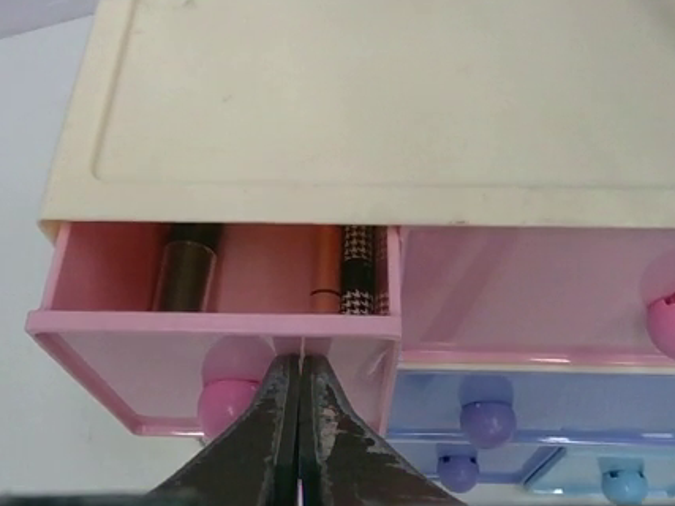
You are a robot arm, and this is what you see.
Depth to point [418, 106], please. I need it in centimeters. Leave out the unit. 15.8
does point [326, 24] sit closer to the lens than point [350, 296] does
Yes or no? no
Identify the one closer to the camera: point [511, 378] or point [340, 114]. point [340, 114]
